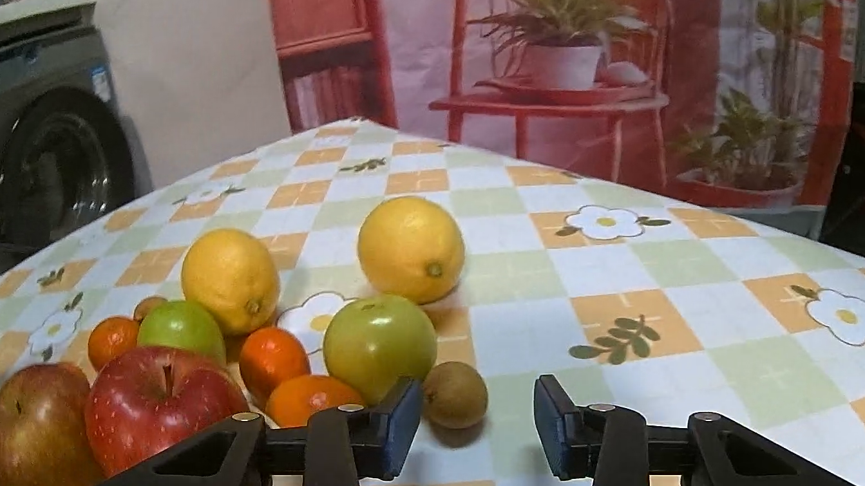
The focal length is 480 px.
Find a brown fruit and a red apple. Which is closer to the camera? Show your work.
Brown fruit: pixel (454, 388), depth ≈ 17.9 cm
Red apple: pixel (153, 397), depth ≈ 12.5 cm
Comparison: 12.5 < 17.9
Answer: red apple
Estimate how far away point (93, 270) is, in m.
0.332
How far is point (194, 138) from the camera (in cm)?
113.8
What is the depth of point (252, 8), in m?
0.985
